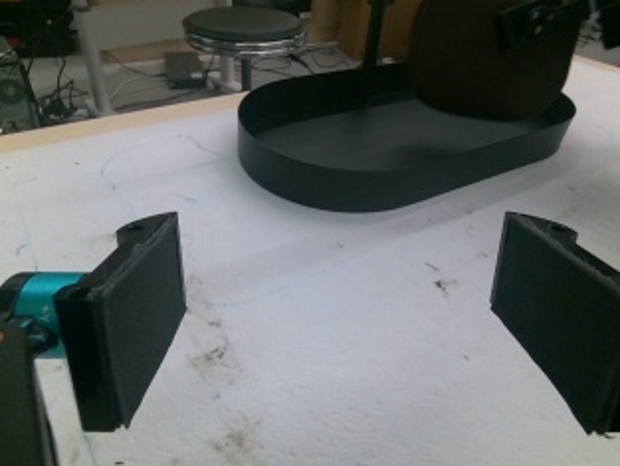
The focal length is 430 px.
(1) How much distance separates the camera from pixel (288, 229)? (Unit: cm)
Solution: Close to 25.2 cm.
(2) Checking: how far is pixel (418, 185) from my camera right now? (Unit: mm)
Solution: Roughly 272 mm.
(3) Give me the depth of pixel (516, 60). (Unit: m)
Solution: Close to 0.289 m.
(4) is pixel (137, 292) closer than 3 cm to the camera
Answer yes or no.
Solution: no
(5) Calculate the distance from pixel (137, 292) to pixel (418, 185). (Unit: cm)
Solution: Best guess: 22.2 cm.
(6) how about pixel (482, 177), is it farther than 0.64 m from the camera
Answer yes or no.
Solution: no
